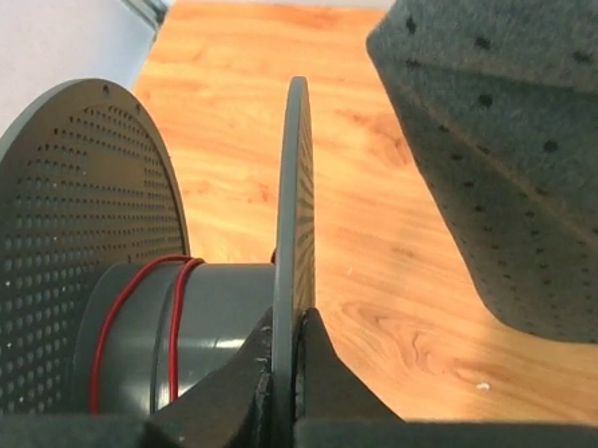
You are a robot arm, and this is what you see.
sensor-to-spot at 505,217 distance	10 inches
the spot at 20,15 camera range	29 inches
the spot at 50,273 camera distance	5 inches
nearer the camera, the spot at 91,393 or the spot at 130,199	the spot at 91,393
